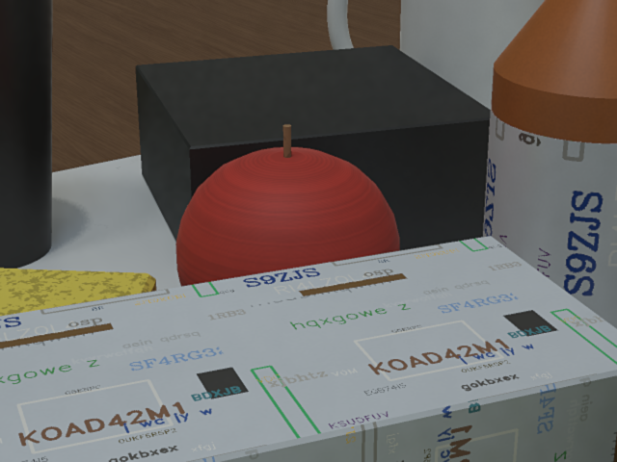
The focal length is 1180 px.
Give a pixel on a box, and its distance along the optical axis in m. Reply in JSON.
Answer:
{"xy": [330, 115], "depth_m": 0.458}

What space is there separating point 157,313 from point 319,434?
0.058 metres

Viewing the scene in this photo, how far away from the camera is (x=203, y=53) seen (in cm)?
403.2

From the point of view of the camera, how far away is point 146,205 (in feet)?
1.688

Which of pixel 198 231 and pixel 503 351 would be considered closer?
pixel 503 351

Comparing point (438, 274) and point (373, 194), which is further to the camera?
point (373, 194)

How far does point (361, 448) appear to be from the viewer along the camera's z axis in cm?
21.3

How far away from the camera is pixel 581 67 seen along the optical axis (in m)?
0.337

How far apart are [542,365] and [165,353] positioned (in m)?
0.075

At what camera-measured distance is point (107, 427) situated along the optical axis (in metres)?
0.211

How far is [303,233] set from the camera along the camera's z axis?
349 mm

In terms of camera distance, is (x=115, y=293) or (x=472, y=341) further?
(x=115, y=293)

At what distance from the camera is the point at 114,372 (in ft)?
0.751

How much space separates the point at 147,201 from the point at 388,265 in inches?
10.25

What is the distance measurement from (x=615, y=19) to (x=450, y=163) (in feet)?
0.418

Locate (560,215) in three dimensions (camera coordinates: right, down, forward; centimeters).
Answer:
(7.5, -0.5, 35.0)

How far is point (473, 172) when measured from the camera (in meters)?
0.461

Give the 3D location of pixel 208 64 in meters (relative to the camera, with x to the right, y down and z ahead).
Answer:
(-0.045, -0.075, 0.529)
